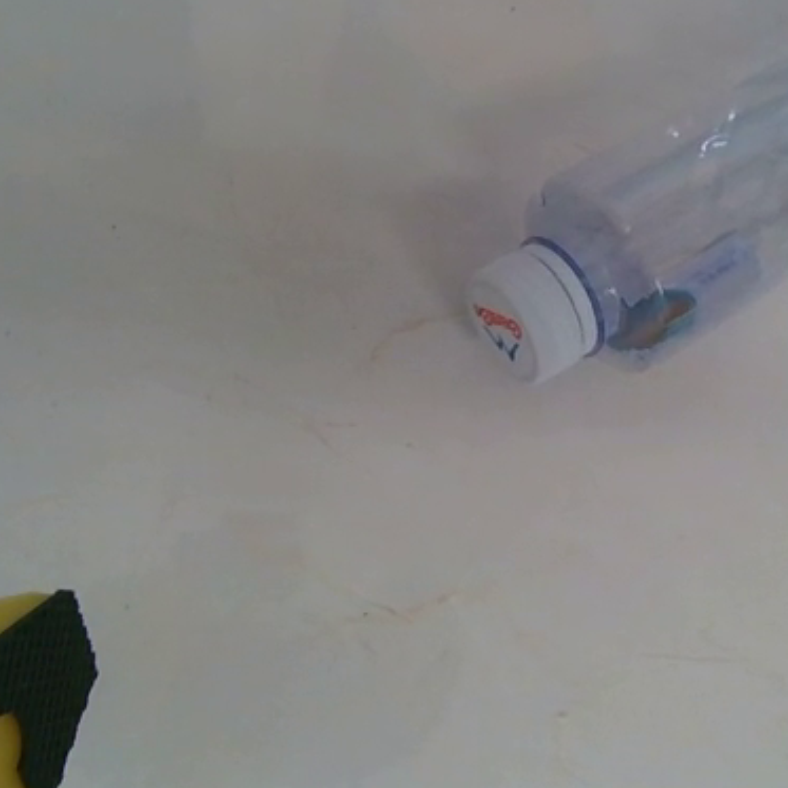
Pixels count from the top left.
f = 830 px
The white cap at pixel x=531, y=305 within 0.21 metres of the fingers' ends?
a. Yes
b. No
a. Yes
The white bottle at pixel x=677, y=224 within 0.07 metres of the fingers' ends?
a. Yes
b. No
b. No
